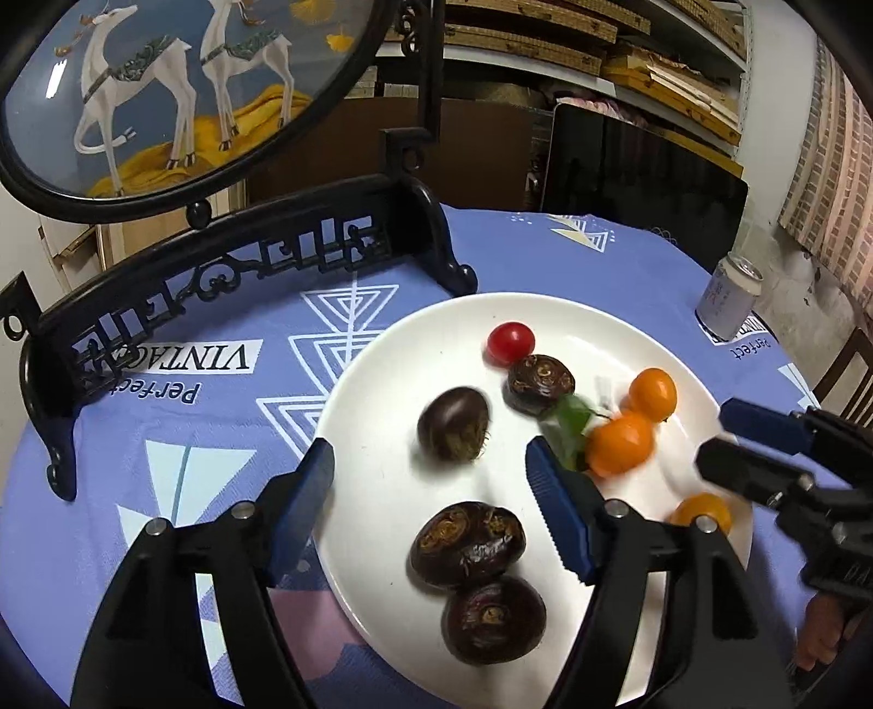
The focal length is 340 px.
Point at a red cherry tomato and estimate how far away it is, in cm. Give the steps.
Position in the image: (510, 341)
Endpoints: (487, 354), (531, 330)
Span in the image = sqrt((531 - 487)**2 + (354 - 330)**2) = 50 px
True span ~ 3.2 cm
Depth = focal length * true span / span in the image = 340 * 3.2 / 50 = 21.8 cm
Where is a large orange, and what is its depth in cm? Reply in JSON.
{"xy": [622, 444], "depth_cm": 14.1}
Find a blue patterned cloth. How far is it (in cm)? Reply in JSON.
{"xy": [219, 404], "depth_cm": 18.8}
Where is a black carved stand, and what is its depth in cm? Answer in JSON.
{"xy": [398, 230], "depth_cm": 29.1}
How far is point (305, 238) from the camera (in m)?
0.248
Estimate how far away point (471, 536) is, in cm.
11.3
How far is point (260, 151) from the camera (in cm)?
16.9
